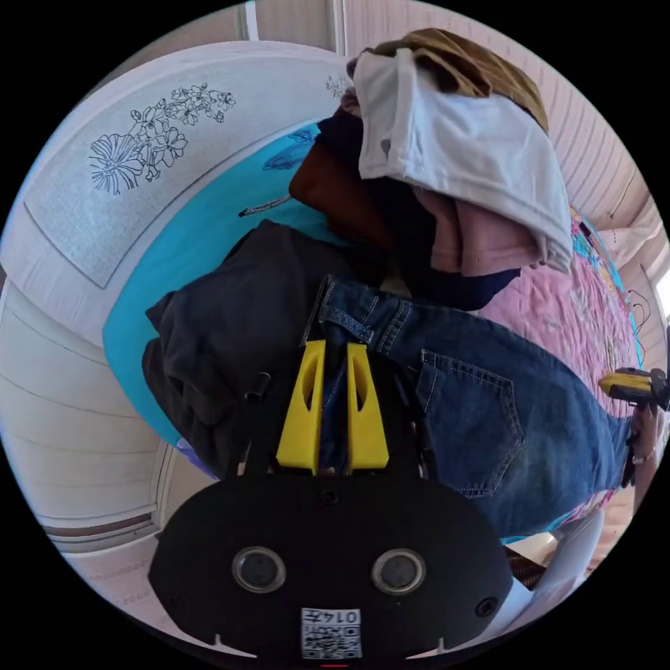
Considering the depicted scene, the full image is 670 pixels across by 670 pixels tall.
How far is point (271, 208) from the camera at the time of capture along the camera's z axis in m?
0.352

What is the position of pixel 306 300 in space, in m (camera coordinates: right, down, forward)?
(-0.039, -0.048, 0.224)

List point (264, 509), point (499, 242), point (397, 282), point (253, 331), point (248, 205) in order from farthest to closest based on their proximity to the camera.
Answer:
1. point (248, 205)
2. point (397, 282)
3. point (253, 331)
4. point (499, 242)
5. point (264, 509)

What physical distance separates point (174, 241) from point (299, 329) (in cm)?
41.2

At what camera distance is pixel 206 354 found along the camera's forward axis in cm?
18.8

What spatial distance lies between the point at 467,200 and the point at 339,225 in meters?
0.198

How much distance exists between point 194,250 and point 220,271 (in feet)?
0.569

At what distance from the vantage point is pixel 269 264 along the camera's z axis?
9.73 inches

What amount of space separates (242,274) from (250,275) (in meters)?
0.013

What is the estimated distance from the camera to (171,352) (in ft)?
0.544

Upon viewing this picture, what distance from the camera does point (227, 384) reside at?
0.187 metres

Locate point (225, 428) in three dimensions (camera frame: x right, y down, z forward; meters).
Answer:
(-0.119, 0.091, 0.175)

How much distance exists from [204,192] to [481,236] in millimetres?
648

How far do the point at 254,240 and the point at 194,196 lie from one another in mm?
374

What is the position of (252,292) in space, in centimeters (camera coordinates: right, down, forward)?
(-10.8, -6.2, 22.6)

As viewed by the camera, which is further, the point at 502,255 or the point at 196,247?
the point at 196,247

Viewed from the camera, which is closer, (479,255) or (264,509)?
(264,509)

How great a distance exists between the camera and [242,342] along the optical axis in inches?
7.90

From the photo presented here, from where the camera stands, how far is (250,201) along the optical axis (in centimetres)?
36.8

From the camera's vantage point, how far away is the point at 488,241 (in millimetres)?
134

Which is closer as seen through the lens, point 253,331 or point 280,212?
point 253,331

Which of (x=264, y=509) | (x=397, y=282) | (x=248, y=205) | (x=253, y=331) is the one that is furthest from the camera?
(x=248, y=205)

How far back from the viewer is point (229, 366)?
0.626 ft
